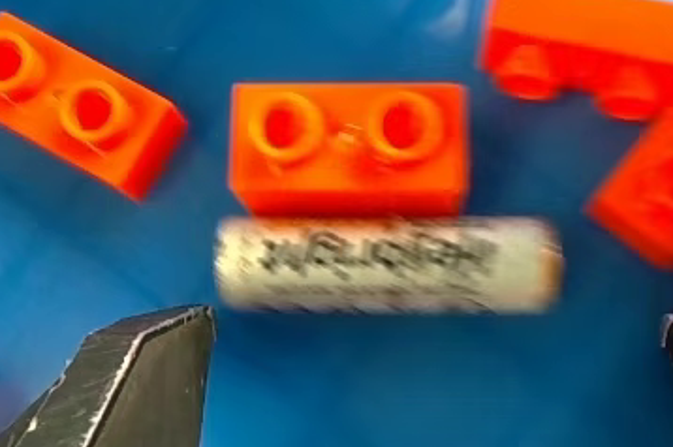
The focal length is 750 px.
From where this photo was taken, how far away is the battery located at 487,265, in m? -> 0.10 metres
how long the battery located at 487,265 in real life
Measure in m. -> 0.05 metres
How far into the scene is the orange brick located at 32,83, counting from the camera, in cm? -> 11 centimetres
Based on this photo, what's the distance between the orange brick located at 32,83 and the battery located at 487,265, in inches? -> 3 inches
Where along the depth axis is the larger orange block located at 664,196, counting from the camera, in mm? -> 106 millimetres
